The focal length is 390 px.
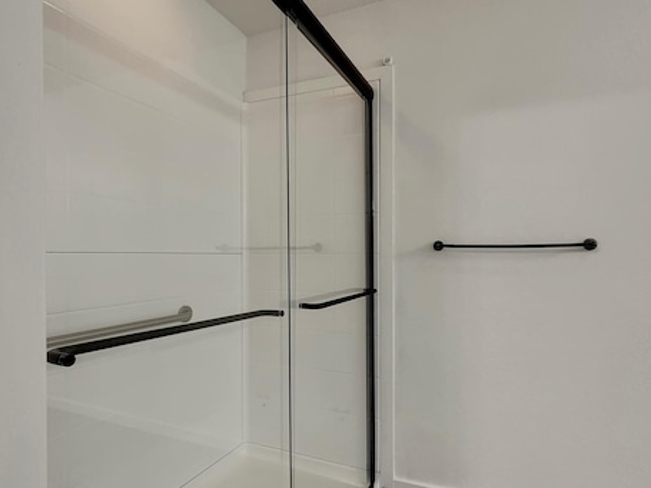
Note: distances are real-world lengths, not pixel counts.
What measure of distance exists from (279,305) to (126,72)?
0.94 metres

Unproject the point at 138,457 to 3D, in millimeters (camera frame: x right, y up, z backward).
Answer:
(-652, -749, -1352)

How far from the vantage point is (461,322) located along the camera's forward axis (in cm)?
152

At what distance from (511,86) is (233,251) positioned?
127 cm

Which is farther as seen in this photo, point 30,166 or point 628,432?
point 628,432

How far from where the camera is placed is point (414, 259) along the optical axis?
1607 mm

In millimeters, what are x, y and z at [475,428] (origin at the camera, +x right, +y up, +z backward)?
(596, -732, -1478)

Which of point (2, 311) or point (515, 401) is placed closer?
point (2, 311)

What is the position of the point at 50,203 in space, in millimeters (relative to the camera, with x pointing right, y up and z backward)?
(-765, 107, -1141)

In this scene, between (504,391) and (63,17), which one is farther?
(504,391)

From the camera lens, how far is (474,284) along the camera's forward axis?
4.94ft

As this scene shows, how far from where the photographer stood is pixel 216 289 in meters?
1.62

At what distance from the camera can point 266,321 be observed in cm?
154

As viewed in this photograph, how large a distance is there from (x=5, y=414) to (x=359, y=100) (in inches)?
62.3

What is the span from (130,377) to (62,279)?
0.41 metres

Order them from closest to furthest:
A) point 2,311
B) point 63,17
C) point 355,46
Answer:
point 2,311, point 63,17, point 355,46

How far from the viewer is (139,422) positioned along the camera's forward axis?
4.48 feet

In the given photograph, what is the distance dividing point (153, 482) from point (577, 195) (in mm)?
1841

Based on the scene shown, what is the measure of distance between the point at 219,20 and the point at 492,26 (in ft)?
3.51

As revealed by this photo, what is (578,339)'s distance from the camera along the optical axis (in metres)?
1.35

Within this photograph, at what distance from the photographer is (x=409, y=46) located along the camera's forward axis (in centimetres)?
165

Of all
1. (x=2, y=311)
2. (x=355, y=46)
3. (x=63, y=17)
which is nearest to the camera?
(x=2, y=311)

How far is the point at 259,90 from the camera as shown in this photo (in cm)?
169
